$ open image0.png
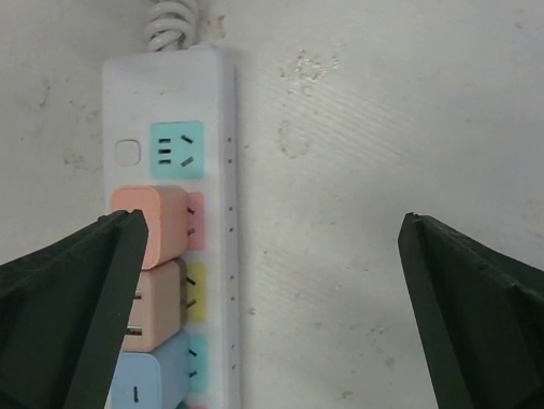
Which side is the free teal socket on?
left
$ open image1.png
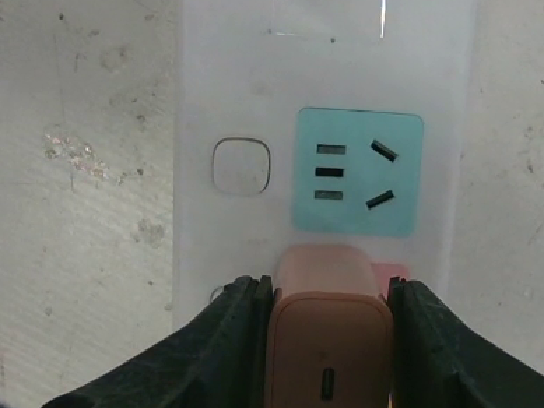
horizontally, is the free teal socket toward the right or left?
right
